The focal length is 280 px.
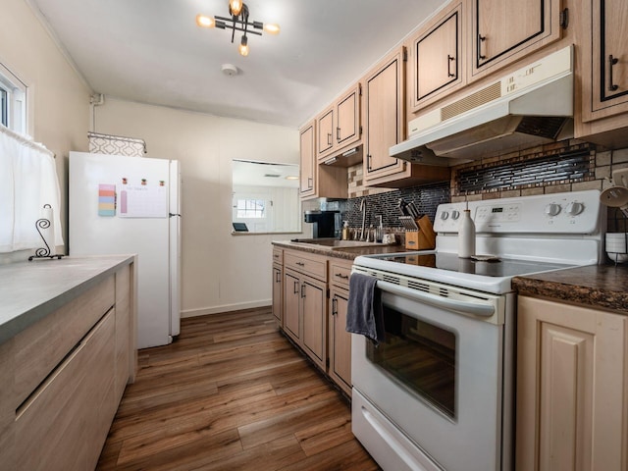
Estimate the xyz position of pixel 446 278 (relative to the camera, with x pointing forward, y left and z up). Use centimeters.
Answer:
(91, -44, -14)

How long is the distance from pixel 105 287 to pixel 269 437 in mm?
1097

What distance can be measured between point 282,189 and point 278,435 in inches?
114

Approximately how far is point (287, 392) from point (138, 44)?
8.96ft

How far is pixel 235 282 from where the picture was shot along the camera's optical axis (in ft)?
11.5

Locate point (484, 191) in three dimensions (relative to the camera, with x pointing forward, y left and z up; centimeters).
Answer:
(156, -96, 25)

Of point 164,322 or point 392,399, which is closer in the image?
point 392,399

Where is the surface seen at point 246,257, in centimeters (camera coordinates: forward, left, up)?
(356, 86, -28)

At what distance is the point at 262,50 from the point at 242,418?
2.53 metres

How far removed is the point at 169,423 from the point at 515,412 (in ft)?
5.34

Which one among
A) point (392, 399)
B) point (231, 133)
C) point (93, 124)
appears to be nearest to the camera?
point (392, 399)

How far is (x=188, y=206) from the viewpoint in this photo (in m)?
3.24

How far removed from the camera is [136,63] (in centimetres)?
234

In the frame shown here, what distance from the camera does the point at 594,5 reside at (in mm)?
948

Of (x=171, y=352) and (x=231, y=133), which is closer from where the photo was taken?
(x=171, y=352)

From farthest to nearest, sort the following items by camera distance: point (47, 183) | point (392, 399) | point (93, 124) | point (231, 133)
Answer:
1. point (231, 133)
2. point (93, 124)
3. point (47, 183)
4. point (392, 399)

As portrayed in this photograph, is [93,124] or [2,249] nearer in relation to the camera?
[2,249]

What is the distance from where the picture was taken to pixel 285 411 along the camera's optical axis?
160 cm

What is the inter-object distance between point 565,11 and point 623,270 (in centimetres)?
97

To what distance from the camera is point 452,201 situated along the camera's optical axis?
1.72 meters

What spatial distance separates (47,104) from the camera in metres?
1.95

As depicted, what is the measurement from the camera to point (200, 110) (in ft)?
10.6

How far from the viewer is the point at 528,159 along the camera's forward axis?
53.7 inches
